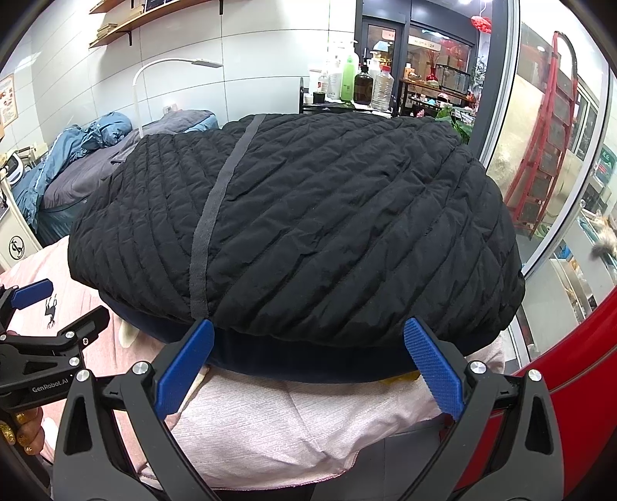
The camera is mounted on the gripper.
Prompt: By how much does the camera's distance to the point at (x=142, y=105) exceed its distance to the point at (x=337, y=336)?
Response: About 96.7 centimeters.

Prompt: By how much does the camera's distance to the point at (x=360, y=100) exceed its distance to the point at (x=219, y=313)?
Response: About 62.3 centimeters.

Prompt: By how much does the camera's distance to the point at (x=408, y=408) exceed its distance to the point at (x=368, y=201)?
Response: About 6.1 centimeters.

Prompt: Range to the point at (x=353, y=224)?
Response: About 15.8 centimeters.

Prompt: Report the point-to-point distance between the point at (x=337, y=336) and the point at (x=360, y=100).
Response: About 92.1 centimeters.

